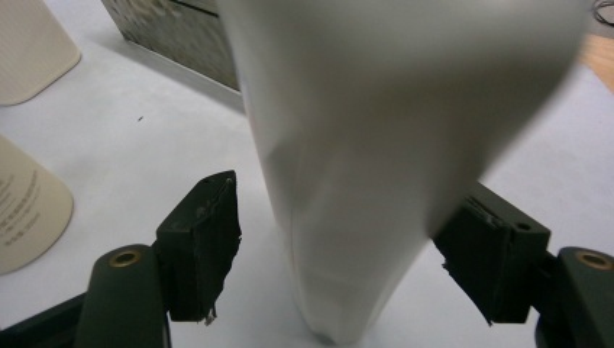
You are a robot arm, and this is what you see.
distance camera the spot at pixel (223, 160)
I need it in meters.
roughly 0.256 m
Farther one, the spot at pixel (223, 193) or the spot at pixel (55, 284)?
the spot at pixel (55, 284)
depth check: the spot at pixel (582, 167) vs the spot at pixel (356, 334), which is farther
the spot at pixel (582, 167)
Which has the larger distance to the camera, the spot at pixel (47, 179) or the spot at pixel (102, 290)?
the spot at pixel (47, 179)
Distance, the spot at pixel (47, 179) to the spot at pixel (582, 167), in meters?
roughly 0.388 m
What's the distance between the spot at pixel (223, 160) and the spot at pixel (102, 290), in meters?
roughly 0.206 m
How far do you reckon the spot at pixel (223, 193) is from the spot at pixel (356, 334), in meters?
roughly 0.130 m
